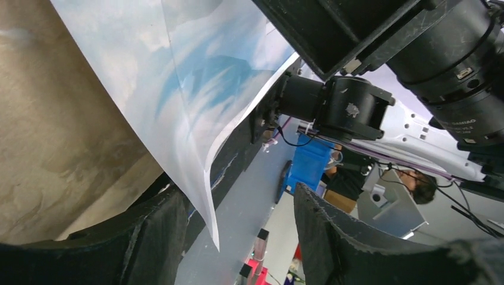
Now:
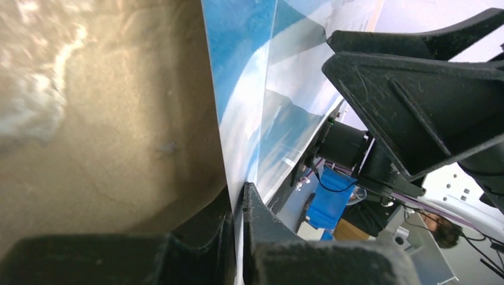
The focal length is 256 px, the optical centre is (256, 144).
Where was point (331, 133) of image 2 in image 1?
[289, 86]
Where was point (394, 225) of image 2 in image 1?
[371, 184]
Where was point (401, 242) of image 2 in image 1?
[378, 199]
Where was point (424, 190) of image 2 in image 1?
[382, 132]
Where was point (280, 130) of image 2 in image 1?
[211, 66]
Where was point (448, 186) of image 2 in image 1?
[406, 126]
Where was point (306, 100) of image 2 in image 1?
[243, 39]
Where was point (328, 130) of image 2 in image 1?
[285, 84]
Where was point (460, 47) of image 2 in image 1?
out of view
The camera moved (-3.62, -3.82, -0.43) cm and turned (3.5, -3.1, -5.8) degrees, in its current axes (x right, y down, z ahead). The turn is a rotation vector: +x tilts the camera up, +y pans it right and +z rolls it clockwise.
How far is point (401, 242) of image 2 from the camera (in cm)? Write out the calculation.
Same point in image 1: (378, 199)
Lens distortion: small
Corrected for the turn = (378, 199) rotated by (-3.5, 3.1, 5.8) degrees = (390, 231)
Parallax in x = 390 − 401 = -11 px
Pixels from centre = 390 − 256 = 134 px
Depth = (focal length × move right − pixels from centre × move ahead) ÷ parallax = (256 × (-3.62) − 134 × (-0.43)) ÷ (-11) = (-926.72 − (-57.62)) ÷ (-11) = -869.1 ÷ (-11) = 79.0 cm
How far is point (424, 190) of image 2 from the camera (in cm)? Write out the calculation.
Same point in image 1: (382, 132)
Lens distortion: small
Corrected for the turn = (382, 132) rotated by (-3.5, 3.1, 5.8) degrees = (400, 161)
Parallax in y = 161 − 190 = -29 px
Pixels from centre = 161 − 144 = 17 px
Depth = (focal length × move down − pixels from centre × move ahead) ÷ parallax = (256 × (-3.82) − 17 × (-0.43)) ÷ (-29) = (-977.92 − (-7.31)) ÷ (-29) = -970.61 ÷ (-29) = 33.5 cm
